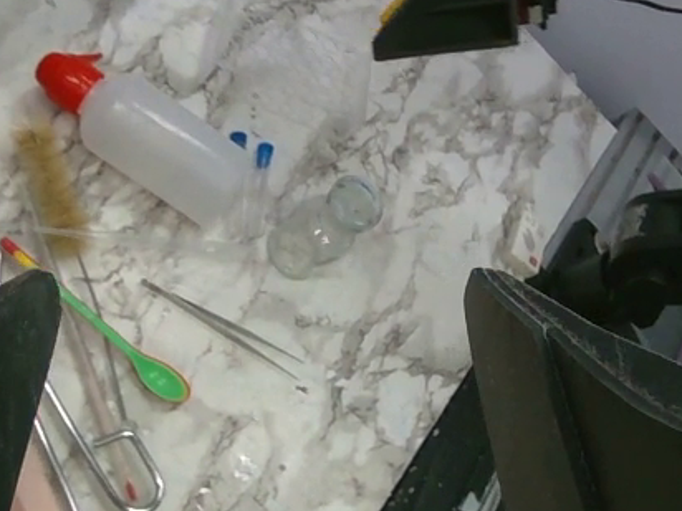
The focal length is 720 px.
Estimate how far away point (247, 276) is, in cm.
50.1
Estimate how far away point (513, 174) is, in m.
0.689
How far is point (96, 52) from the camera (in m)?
0.520
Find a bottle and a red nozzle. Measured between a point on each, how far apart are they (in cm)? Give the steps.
Bottle: at (139, 129), depth ≈ 45.6 cm
Red nozzle: at (67, 71), depth ≈ 45.5 cm
Offset across the image ≈ 5.9 cm
Depth offset = 45.6 − 45.5 = 0.1 cm
Straight-line distance = √(offset across the image² + depth offset²) = √(5.9² + 0.1²) = 5.9 cm
